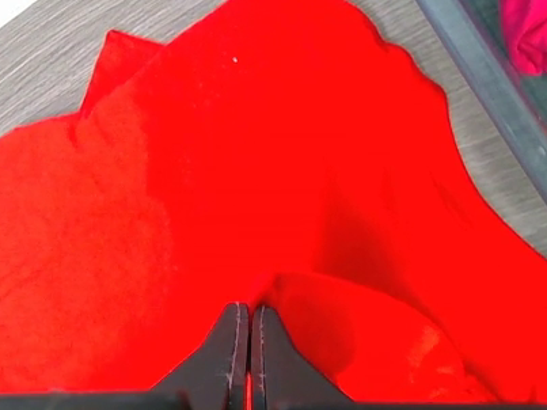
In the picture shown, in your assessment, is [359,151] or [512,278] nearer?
[512,278]

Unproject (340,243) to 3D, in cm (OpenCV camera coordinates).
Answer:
(3.9, 2.3, 31.2)

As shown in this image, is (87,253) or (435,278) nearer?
(435,278)

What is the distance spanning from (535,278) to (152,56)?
281 mm

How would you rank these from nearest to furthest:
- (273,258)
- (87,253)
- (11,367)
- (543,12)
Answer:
(543,12), (273,258), (87,253), (11,367)

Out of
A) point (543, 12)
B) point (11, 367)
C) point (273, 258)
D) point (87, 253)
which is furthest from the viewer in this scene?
point (11, 367)

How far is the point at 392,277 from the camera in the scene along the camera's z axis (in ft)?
0.984

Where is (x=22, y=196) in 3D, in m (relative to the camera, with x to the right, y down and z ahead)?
(-0.205, -0.007, 0.430)

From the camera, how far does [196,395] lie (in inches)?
3.14

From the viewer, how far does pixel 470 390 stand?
0.280 meters

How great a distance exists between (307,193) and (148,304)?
0.482ft

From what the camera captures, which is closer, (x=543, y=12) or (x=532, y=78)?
(x=543, y=12)

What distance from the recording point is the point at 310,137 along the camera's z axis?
1.051ft

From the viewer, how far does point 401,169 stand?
0.303 m

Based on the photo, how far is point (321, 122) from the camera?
0.317m

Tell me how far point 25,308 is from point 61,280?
52 millimetres

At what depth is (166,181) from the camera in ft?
1.175

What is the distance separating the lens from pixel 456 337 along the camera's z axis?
286 mm

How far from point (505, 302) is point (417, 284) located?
0.046 metres

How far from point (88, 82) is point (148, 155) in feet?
0.312

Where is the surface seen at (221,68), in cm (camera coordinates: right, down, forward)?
(-3.3, -8.5, 34.2)

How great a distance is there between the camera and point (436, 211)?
0.297m

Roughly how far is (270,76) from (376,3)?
0.240 ft
